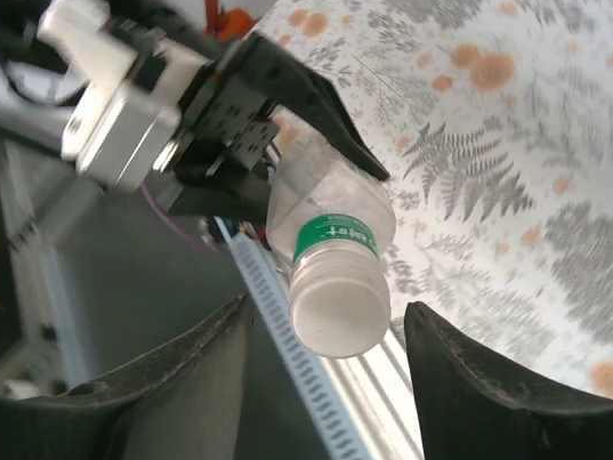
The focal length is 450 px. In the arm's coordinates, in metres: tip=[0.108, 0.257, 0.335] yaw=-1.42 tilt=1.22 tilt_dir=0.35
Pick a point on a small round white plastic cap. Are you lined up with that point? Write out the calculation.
Small round white plastic cap: pixel (339, 309)
Where the gripper would land, going straight down: (357, 317)
Offset right in the picture ≈ -0.006 m
Offset up in the picture ≈ 0.003 m
Picture right, in the arm's axes = (cos(yaw), sin(yaw)) = (cos(-1.42), sin(-1.42)) = (0.150, -0.989)
Picture up, in the arm's axes = (-sin(yaw), cos(yaw)) = (0.989, 0.150)
Move = offset right × picture right + offset up × picture up = -0.006 × (0.150, -0.989) + 0.003 × (0.989, 0.150) = (0.002, 0.006) m
Goal = tip + move = (0.108, 0.257) + (0.002, 0.006) = (0.110, 0.263) m
Length of the move = √(0.002² + 0.006²) = 0.006 m
Lined up (within 0.02 m)? 0.006 < 0.02, so yes
